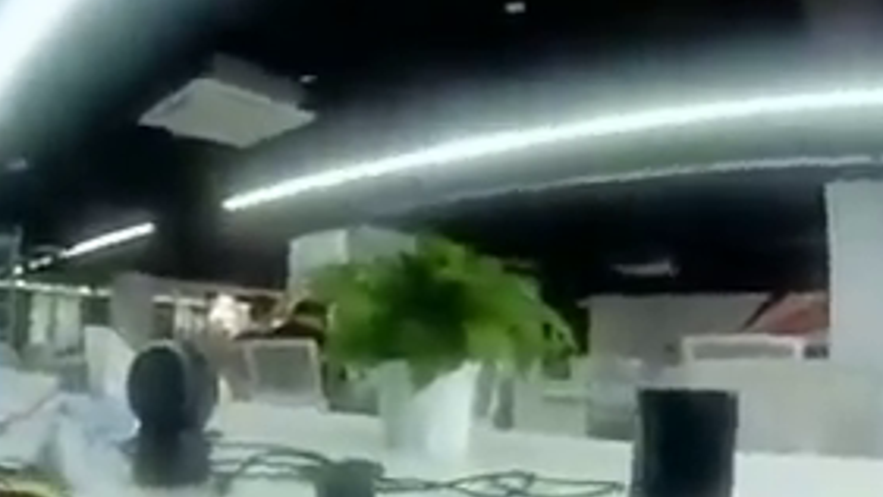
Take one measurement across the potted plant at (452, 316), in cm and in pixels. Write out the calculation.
Physical span: about 25.0 cm
Edges: (374, 377), (514, 269)
Span in pixels = sqrt((514 - 374)^2 + (377 - 269)^2) = 177 px
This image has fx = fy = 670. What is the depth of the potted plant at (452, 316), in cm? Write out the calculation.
Depth = focal length * physical span / span in pixels = 670 * 25.0 / 177 = 94.6 cm
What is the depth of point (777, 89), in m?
3.32
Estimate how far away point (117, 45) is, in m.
3.07
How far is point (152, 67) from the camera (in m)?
3.36
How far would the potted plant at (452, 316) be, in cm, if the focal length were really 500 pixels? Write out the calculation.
Depth = focal length * physical span / span in pixels = 500 * 25.0 / 177 = 70.6 cm
